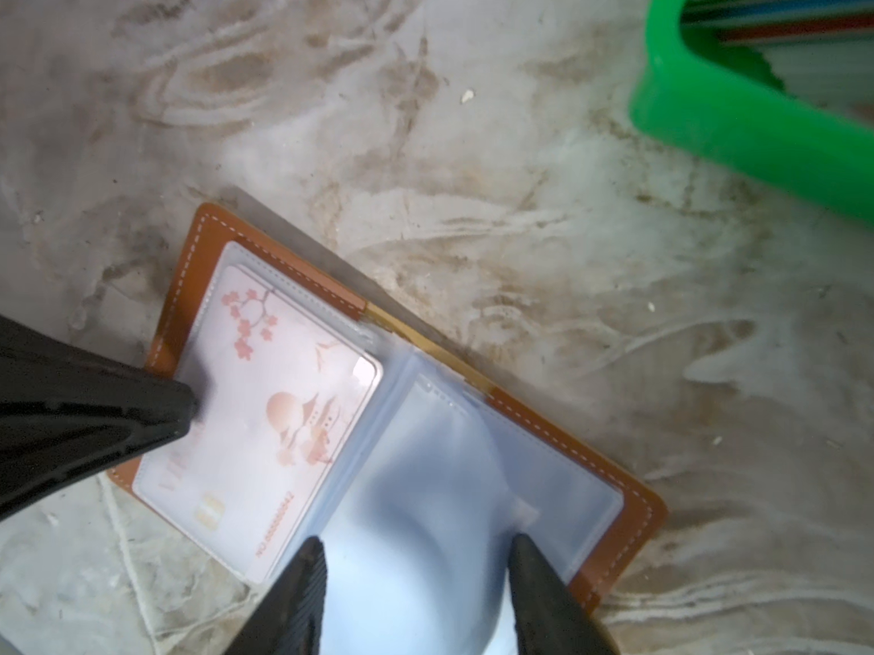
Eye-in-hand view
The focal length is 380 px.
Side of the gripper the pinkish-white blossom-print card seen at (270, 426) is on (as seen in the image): left
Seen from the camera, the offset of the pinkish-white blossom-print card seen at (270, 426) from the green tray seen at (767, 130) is 4 inches to the left, 2 inches down and 2 inches forward.
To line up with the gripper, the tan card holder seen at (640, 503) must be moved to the left in this image.
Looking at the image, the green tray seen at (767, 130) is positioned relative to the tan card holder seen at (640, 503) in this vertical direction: up.
